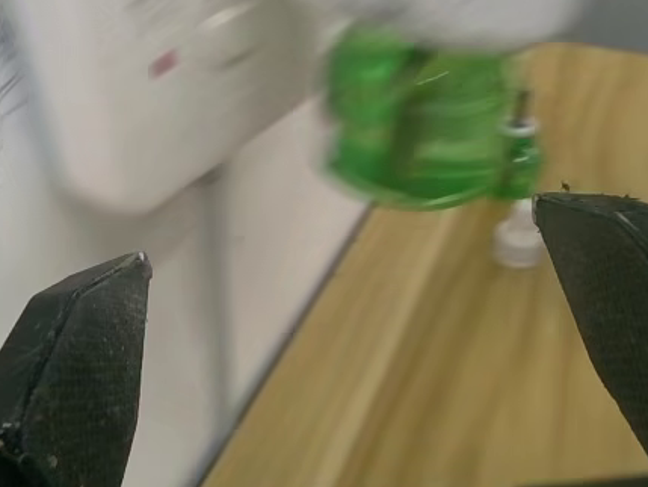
Quick one: depth of the surface at 423,390, in metres? A rough figure will do. Leave out the unit. Answer: 0.36
At what distance from the camera does the surface at 440,310 appear, in metres? A rough figure will do. Leave out the unit. Answer: 0.40
The surface at 491,375 and the surface at 49,418: which is further from the camera? Answer: surface at 491,375
Give the depth of the surface at 621,217 relative to the camera. I need it in metres. A rough figure will do. Leave out the unit. Answer: 0.08
How much distance separates the camera from the surface at 582,282, in metres? A rough figure will do. Leave out the unit. Answer: 0.09
